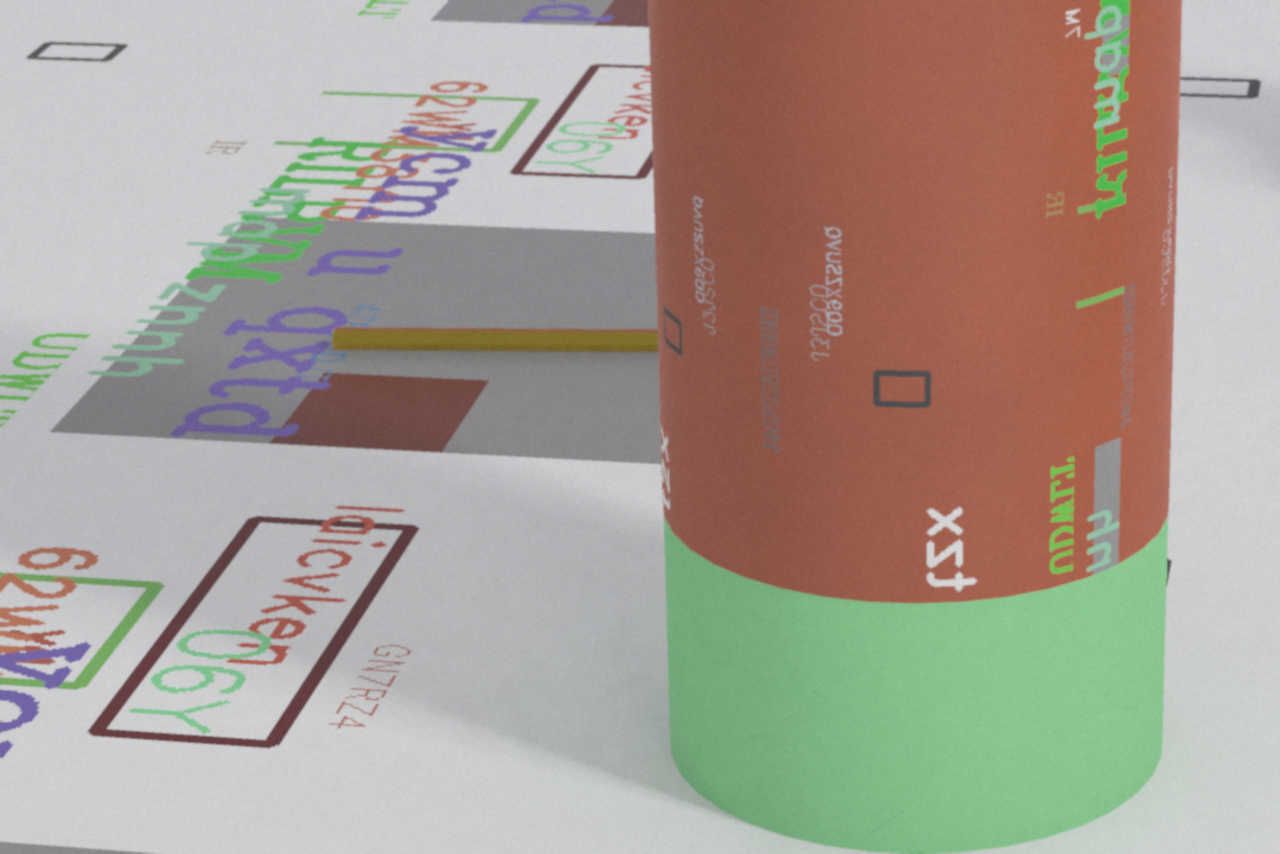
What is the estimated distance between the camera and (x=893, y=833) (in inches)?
21.59

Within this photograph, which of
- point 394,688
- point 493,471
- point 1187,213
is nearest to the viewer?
point 394,688

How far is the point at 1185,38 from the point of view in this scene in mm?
935

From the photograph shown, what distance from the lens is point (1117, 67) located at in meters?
0.52

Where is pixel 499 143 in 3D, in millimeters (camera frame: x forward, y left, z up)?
(871, 32, 65)

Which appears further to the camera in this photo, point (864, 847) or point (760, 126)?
point (864, 847)

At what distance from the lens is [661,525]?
663 mm

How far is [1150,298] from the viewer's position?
0.54m

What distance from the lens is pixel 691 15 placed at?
520mm

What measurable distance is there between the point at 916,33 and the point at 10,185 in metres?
0.39

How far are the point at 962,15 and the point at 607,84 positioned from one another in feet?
1.36

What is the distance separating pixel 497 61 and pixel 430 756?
0.38 metres

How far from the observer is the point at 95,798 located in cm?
57.3

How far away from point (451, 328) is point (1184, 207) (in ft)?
0.56

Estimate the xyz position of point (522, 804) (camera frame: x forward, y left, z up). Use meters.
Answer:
(0.567, 0.018, -0.057)

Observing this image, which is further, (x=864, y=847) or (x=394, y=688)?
(x=394, y=688)

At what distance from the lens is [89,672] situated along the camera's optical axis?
61.4 cm
